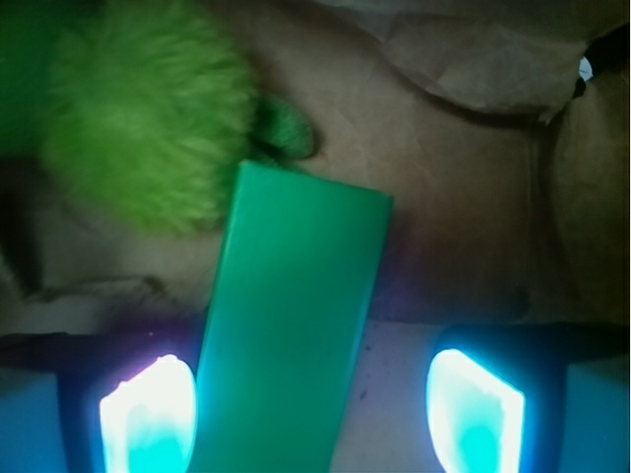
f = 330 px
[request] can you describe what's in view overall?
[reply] a flat-faced green block sits in the middle, with a fuzzy lime-green thing at the upper left. the background is brown and papery, and two brightly lit gripper fingers show at the bottom left and right. the picture is fairly dim and a bit blurry.
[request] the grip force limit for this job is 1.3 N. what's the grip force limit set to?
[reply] 1.3 N
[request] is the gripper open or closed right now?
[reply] it's open
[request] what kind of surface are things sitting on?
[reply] they're on what looks like crumpled brown paper or cardboard.
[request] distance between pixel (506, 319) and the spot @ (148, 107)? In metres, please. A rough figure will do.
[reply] 0.10 m
